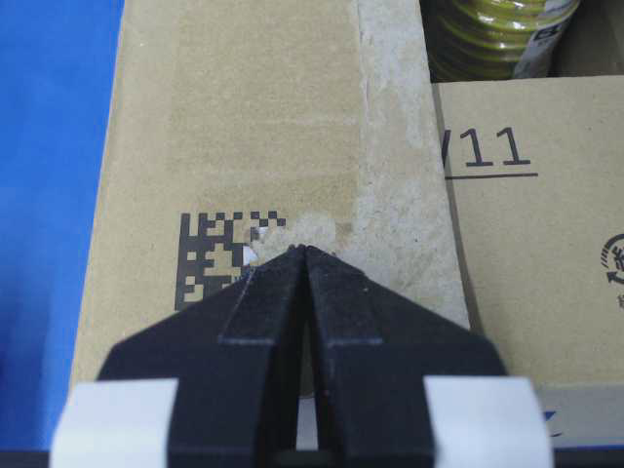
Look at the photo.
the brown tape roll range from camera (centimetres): Not in this picture.
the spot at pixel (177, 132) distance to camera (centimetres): 22.3
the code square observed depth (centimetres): 19.8
